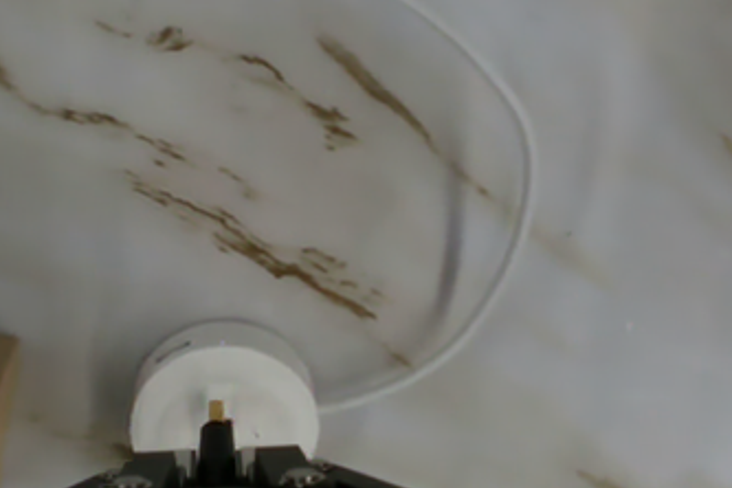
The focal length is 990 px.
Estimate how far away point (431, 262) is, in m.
0.31
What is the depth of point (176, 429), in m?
0.31
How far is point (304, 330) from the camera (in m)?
0.32
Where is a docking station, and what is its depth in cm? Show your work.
Position in the image: (220, 390)
Edges: (136, 384), (312, 388)
Size in the image = √((312 - 136)² + (388 - 384)²) = 176 px
True size ≈ 5.5 cm
Depth = focal length × true size / size in the image = 990 × 5.5 / 176 = 30.9 cm
